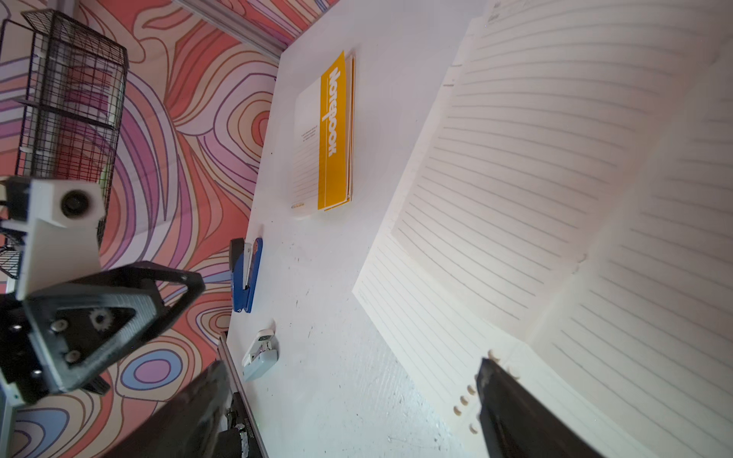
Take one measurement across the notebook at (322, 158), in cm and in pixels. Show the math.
Real size ~ 21.1 cm
Endpoints: (321, 210), (324, 72)
Apparent size = sqrt((324 - 321)**2 + (210 - 72)**2) = 138 px
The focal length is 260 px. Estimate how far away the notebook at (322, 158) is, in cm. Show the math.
Depth = focal length * real size / apparent size = 260 * 21.1 / 138 = 39.8 cm
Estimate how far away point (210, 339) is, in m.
0.696
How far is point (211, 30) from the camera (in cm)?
59.6
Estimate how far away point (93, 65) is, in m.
0.470
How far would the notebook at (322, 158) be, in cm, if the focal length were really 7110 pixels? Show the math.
Depth = focal length * real size / apparent size = 7110 * 21.1 / 138 = 1087.1 cm
